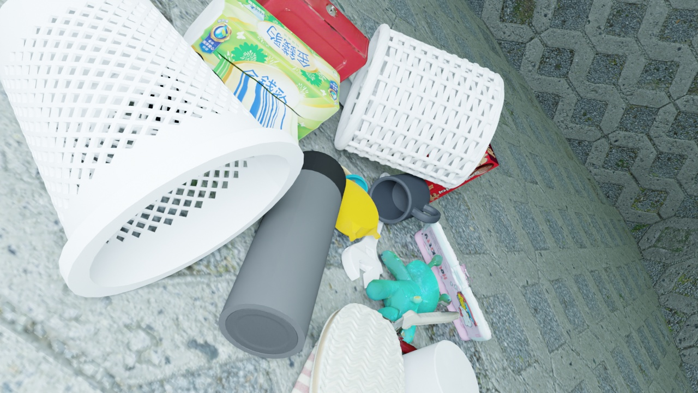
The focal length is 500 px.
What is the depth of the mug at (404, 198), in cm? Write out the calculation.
Opposite edges: (369, 194), (430, 194)
Physical size across the view ≈ 9.3 cm
Apparent size = 430 − 369 = 61 px
Distance from the camera = focal length × physical size / apparent size = 500 × 9.3 / 61 = 76.2 cm
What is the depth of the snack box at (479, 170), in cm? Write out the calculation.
Opposite edges: (429, 192), (495, 154)
Physical size across the view ≈ 14.4 cm
Apparent size = √((495 − 429)² + (192 − 154)²) = 76 px
Distance from the camera = focal length × physical size / apparent size = 500 × 14.4 / 76 = 94.7 cm
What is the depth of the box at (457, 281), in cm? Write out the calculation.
Opposite edges: (426, 225), (481, 340)
Physical size across the view ≈ 20.9 cm
Apparent size = √((481 − 426)² + (340 − 225)²) = 127 px
Distance from the camera = focal length × physical size / apparent size = 500 × 20.9 / 127 = 82.3 cm
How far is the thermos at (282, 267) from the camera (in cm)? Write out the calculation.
Opposite edges: (330, 156), (250, 354)
Physical size across the view ≈ 23.5 cm
Apparent size = √((330 − 250)² + (354 − 156)²) = 214 px
Distance from the camera = focal length × physical size / apparent size = 500 × 23.5 / 214 = 54.9 cm
